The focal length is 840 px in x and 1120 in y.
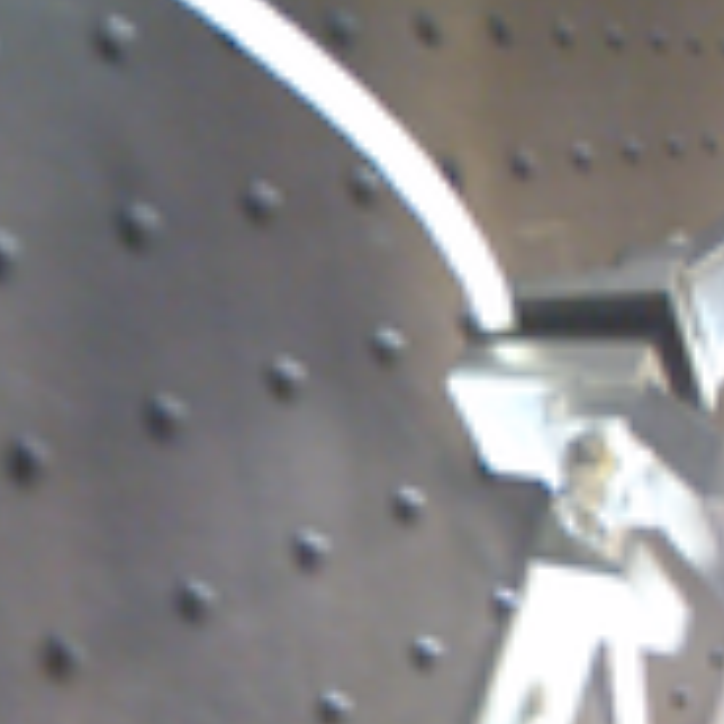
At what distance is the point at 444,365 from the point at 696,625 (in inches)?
5.07

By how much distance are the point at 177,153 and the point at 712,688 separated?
0.220m

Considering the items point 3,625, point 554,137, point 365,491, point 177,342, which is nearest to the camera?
point 3,625

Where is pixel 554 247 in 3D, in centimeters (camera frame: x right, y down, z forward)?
(5.1, -2.2, 21.5)

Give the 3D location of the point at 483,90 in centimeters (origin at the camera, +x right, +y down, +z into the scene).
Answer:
(3.0, -5.0, 20.1)

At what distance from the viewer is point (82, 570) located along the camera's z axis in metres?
0.136

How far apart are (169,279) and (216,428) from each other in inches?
0.89

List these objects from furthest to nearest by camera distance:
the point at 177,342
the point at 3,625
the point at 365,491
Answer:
the point at 365,491, the point at 177,342, the point at 3,625

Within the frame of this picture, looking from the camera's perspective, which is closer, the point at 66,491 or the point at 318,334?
the point at 66,491

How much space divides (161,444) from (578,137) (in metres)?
0.137

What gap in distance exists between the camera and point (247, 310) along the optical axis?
15.8 centimetres

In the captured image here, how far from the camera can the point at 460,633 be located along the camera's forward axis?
18.8 centimetres

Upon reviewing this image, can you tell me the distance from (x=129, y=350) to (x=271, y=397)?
30 millimetres

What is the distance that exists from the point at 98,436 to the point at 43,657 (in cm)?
3.0

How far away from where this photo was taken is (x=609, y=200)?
23.2 cm

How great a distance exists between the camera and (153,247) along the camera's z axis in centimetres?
14.7

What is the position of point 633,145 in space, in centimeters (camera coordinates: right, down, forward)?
(8.2, -4.9, 24.2)

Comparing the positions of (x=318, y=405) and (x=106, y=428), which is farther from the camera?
(x=318, y=405)

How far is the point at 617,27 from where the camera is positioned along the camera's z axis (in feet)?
0.786

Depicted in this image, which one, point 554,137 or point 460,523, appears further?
point 554,137

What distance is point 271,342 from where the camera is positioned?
16.1cm

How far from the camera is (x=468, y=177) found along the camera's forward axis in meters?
0.197

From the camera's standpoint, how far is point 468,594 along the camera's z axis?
7.50 inches
